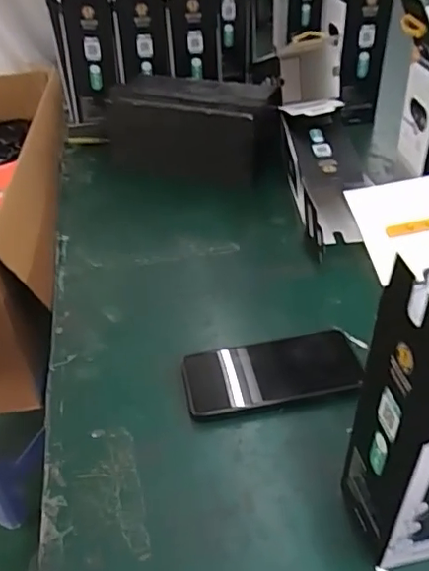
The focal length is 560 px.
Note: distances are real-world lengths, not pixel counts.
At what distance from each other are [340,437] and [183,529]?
0.152m

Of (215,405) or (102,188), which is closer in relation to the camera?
(215,405)

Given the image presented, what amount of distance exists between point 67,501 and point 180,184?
51.3 centimetres

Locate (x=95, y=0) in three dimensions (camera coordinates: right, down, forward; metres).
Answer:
(-0.183, -0.436, 0.890)

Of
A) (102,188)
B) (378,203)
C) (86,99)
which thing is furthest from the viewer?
(86,99)

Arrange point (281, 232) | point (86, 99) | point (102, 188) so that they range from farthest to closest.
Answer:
1. point (86, 99)
2. point (102, 188)
3. point (281, 232)

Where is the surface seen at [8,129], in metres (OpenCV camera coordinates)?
(-0.481, -0.363, 1.327)

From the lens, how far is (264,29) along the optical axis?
157.0 cm

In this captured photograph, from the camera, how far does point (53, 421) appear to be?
1.674ft

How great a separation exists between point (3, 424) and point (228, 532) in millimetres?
931

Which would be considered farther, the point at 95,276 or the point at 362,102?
the point at 362,102

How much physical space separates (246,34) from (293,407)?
27.19 inches

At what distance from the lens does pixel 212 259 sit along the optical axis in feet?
2.261

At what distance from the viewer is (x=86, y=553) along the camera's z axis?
1.332ft

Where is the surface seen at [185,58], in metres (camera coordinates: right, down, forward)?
(-0.046, -0.362, 0.924)

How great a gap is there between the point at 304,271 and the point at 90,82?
1.730ft

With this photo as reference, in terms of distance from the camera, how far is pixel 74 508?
1.431 ft

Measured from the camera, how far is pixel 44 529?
425 millimetres

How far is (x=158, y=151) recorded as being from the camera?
87.7cm

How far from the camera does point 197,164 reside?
0.860 meters

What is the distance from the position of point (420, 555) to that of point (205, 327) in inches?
11.65

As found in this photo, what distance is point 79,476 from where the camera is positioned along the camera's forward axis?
1.501ft

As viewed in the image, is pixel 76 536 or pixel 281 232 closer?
pixel 76 536
